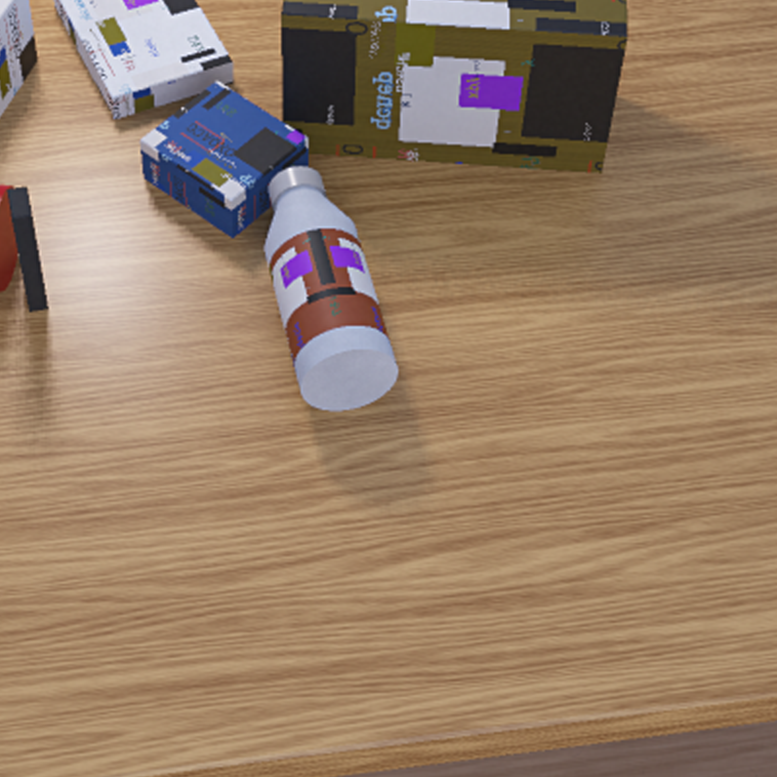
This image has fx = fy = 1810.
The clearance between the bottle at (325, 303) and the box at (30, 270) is 11.8 centimetres.
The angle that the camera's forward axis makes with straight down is 37°.
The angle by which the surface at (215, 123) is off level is 0°.
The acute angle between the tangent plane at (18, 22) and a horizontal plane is 90°.
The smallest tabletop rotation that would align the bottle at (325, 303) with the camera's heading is 16°.
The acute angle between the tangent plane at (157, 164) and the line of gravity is 1°.
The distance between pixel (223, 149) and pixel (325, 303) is 13.7 centimetres.
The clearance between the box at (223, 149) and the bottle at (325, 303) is 0.6 centimetres.
